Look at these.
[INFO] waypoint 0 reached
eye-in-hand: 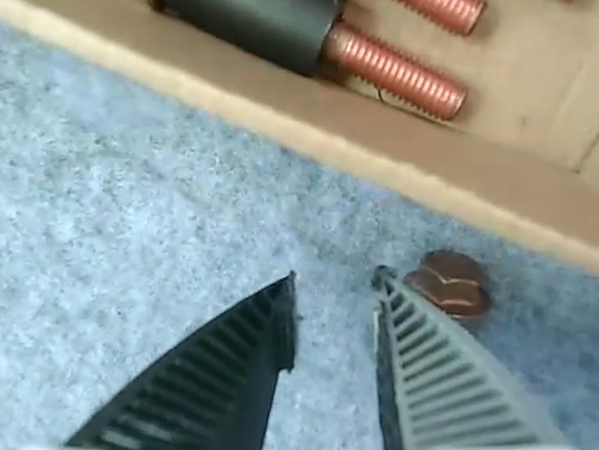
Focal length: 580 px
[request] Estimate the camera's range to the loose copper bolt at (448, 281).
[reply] Maybe 0.132m.
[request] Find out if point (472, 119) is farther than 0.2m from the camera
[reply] no
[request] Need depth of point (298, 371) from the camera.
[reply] It's 0.161m away.
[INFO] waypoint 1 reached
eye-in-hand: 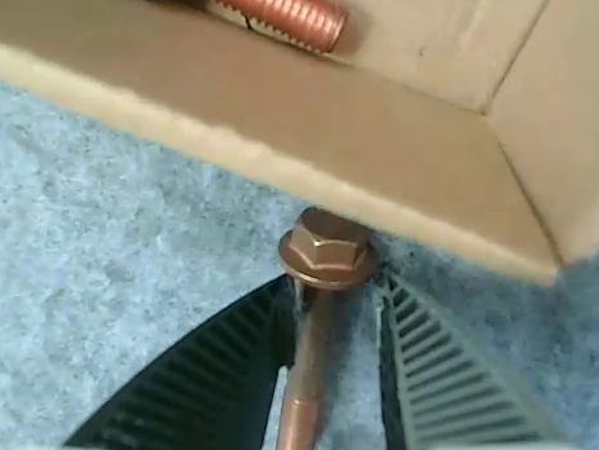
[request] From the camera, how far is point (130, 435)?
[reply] It's about 0.084m away.
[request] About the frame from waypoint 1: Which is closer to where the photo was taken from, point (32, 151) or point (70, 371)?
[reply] That would be point (32, 151).
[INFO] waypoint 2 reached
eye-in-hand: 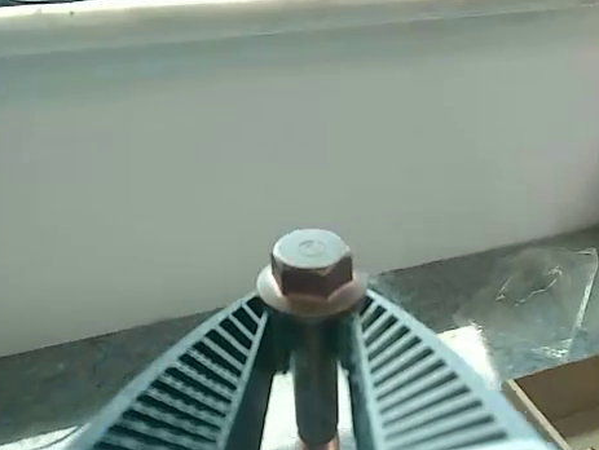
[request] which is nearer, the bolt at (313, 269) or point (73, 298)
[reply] The bolt at (313, 269) is in front.
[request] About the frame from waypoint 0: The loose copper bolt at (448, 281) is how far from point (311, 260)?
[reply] Roughly 0.036m in a straight line.
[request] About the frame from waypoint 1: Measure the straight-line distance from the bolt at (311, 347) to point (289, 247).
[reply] They're about 0.025m apart.
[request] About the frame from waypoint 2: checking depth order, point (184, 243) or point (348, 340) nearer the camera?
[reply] Point (348, 340), it seems.
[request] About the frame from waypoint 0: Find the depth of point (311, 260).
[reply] Point (311, 260) sits about 0.149m away.
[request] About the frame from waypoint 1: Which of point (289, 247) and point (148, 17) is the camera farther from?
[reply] It would be point (289, 247).
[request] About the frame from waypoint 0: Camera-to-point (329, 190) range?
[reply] That's 0.143m.
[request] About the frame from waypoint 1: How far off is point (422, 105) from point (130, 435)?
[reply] Looks like 0.071m.
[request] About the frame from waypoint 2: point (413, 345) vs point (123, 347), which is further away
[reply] That's point (123, 347).
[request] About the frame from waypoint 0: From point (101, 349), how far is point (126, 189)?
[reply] Just about 0.049m.
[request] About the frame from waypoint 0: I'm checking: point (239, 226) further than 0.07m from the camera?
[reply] yes
